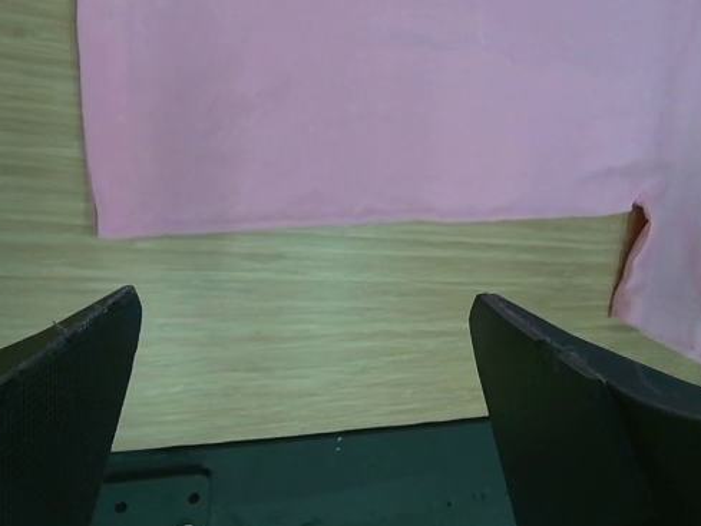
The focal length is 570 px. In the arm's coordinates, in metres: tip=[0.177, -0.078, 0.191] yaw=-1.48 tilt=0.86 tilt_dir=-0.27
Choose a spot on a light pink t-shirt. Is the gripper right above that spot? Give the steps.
Light pink t-shirt: pixel (310, 53)
Spot straight below the gripper: (192, 235)
Offset right in the picture ≈ 0.070 m
Offset up in the picture ≈ 0.105 m
Picture right, in the arm's axes = (cos(yaw), sin(yaw)) = (cos(-1.48), sin(-1.48)) = (0.091, -0.996)
Picture up, in the arm's axes = (-sin(yaw), cos(yaw)) = (0.996, 0.091)
Move = offset right × picture right + offset up × picture up = 0.070 × (0.091, -0.996) + 0.105 × (0.996, 0.091) = (0.111, -0.060) m
Goal = tip + move = (0.177, -0.078) + (0.111, -0.060) = (0.288, -0.138) m
Length of the move = √(0.111² + (-0.060)²) = 0.126 m
Lined up (within 0.02 m)? 0.126 ≥ 0.02, so no
